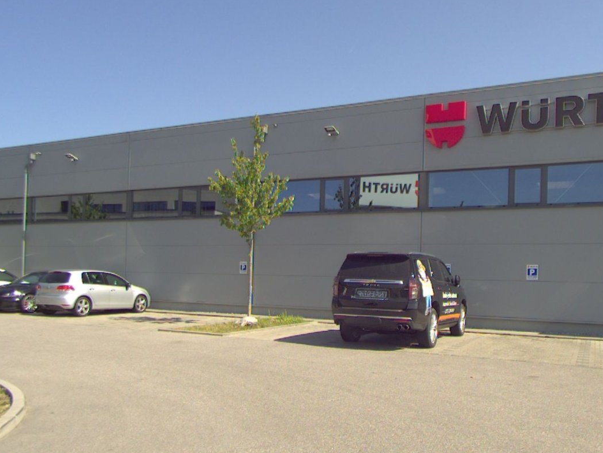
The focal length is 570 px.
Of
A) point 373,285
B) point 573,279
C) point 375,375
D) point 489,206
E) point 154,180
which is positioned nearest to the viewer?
point 375,375

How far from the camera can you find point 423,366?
348 inches

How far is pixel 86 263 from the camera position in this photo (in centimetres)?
2355

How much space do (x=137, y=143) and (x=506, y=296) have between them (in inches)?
587

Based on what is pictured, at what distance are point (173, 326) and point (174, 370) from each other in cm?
567

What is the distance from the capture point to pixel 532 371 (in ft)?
27.9

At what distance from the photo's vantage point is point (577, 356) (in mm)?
10201

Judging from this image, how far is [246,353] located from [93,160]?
1662cm

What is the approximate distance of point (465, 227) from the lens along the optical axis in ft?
54.6

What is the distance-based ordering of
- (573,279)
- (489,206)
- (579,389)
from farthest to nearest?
(489,206) > (573,279) > (579,389)

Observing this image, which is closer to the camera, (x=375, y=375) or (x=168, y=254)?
(x=375, y=375)

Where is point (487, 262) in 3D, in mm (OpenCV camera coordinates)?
(5359, 984, 16234)

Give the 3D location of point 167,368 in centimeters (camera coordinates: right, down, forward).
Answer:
(-200, 203, 832)

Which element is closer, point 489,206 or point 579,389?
point 579,389

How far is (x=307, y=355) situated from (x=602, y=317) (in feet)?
30.3

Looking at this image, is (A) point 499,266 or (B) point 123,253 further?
(B) point 123,253

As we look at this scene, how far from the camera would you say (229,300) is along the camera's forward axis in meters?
20.2

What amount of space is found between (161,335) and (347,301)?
412cm

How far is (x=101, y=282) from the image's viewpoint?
62.4 feet

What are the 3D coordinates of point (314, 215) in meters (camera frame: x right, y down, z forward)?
(0.42, -0.34, 18.92)

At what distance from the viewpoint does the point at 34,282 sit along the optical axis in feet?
59.8

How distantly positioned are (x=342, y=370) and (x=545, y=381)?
2.89 metres

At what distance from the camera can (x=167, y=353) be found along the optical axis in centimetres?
968
